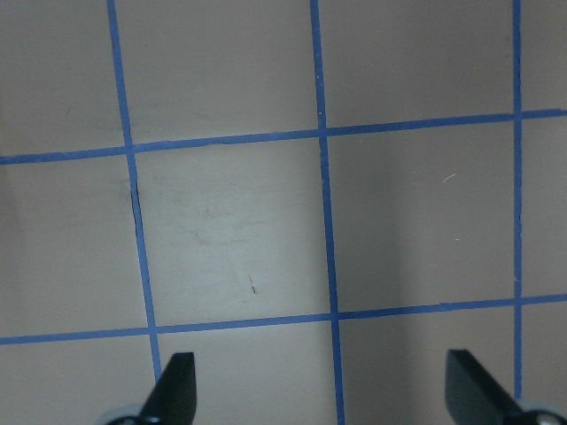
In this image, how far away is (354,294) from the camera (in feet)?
1.749

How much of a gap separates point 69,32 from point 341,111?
34.0 cm

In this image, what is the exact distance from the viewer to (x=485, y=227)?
522 mm

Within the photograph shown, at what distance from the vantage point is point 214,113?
1.647 ft

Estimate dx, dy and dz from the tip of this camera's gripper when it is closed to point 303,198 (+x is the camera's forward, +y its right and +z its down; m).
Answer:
(0.356, 0.008, -0.075)

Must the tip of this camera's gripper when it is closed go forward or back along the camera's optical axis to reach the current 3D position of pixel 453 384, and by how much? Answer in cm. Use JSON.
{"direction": "back", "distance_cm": 2.1}

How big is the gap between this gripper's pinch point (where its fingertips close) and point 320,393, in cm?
43.4

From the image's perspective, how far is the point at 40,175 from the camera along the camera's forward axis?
51.1 centimetres

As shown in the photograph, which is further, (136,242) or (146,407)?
(136,242)

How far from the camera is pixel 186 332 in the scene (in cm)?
54.0

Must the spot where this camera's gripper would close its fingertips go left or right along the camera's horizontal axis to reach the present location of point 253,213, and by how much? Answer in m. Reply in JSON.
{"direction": "left", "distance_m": 0.054}

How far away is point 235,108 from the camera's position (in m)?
0.501

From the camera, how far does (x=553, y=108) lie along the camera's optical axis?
0.502 meters

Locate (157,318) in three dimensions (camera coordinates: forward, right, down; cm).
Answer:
(53.7, -17.1, 14.0)

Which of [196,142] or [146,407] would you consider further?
[196,142]

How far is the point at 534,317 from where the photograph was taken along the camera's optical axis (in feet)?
1.764

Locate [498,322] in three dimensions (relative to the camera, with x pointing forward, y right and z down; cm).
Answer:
(53.8, 27.7, 14.6)

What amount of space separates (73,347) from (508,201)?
59.5 centimetres

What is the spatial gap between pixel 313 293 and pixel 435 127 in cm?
25.9

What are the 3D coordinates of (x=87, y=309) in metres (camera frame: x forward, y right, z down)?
(0.535, -0.262, 0.128)

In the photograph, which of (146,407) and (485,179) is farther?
(485,179)

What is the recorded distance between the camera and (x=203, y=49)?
0.492 metres

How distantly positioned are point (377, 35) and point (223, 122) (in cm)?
21.3

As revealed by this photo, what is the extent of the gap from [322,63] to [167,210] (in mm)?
263

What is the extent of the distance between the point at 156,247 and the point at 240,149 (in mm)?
166
